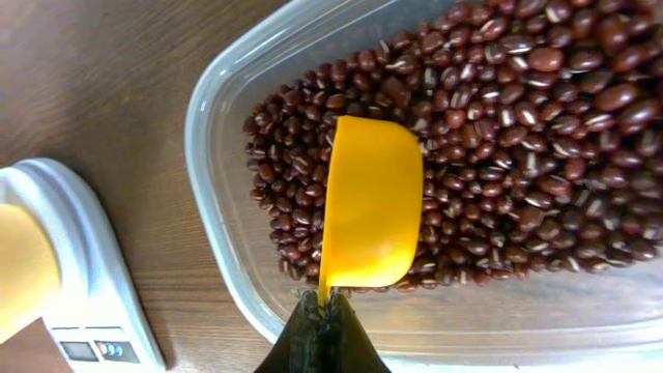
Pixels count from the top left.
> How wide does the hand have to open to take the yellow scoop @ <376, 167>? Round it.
around 3 cm
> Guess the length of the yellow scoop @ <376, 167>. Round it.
around 5 cm
